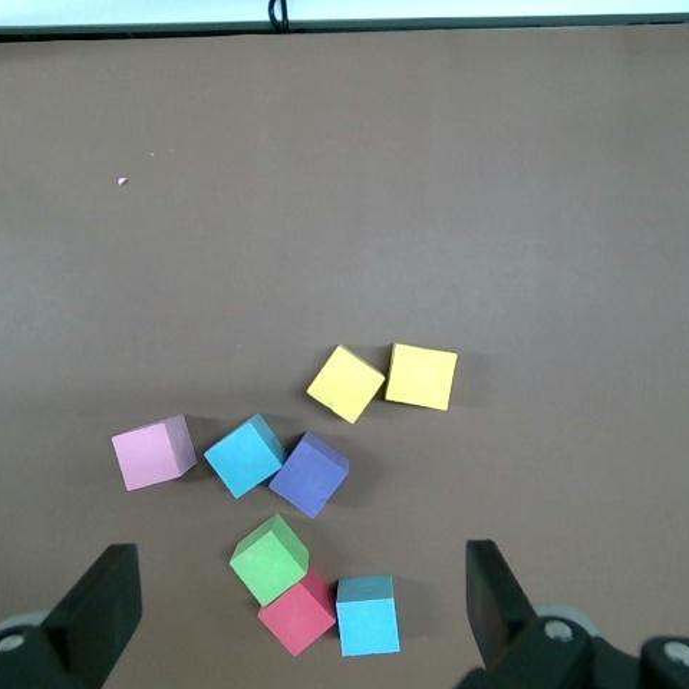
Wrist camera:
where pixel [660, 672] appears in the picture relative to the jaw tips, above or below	below
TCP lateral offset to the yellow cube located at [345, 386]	right by 1.9 cm
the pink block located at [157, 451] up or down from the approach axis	down
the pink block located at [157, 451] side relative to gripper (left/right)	left
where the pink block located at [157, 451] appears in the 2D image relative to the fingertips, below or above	above
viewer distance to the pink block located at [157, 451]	57.3 cm
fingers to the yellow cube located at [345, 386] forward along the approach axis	40.6 cm
